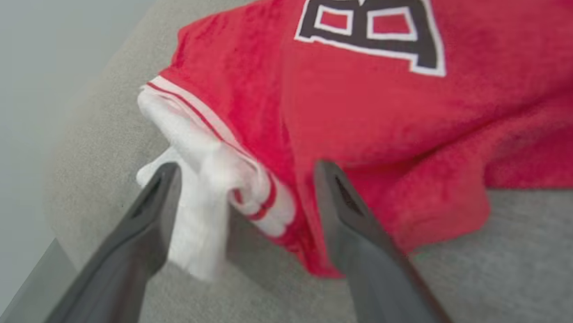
Which is farther away in this picture, the garment at (416, 68) or the spot at (301, 245)?
spot at (301, 245)

What's the depth of the spot at (99, 111) in this frame, in millimetres?
337

Is the distance from the camera to the spot at (569, 144) smaller than the distance from the camera to the spot at (45, 83)? (Y/N)
Y

